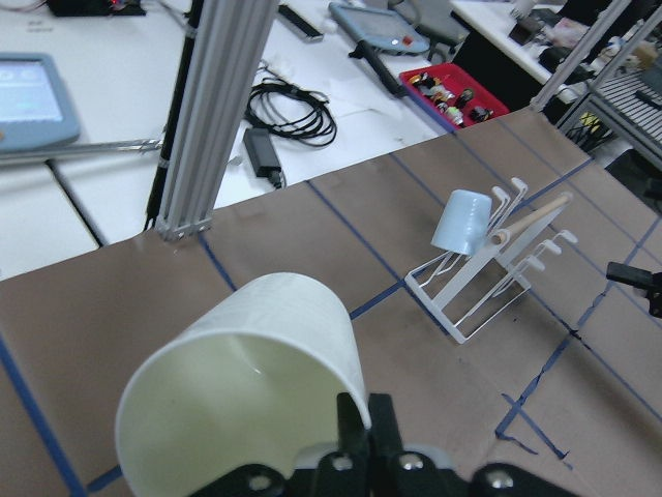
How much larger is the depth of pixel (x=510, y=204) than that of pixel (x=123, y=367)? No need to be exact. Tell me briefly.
The camera's distance to pixel (x=510, y=204) is greater than its distance to pixel (x=123, y=367) by 26 cm.

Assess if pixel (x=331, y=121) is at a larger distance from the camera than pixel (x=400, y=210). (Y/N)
Y

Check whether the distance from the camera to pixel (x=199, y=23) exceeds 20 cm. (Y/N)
Y

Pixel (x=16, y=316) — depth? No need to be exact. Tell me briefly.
The camera is separated from pixel (x=16, y=316) by 47 cm.

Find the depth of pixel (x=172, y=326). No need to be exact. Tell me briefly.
Along the camera's viewing axis, pixel (x=172, y=326) is 53 cm out.

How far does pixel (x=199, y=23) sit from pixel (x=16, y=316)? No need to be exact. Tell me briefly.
Pixel (x=16, y=316) and pixel (x=199, y=23) are 33 cm apart.

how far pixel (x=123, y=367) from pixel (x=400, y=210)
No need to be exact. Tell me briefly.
Measured in 3D, the distance from pixel (x=123, y=367) to pixel (x=400, y=210) is 49 cm.

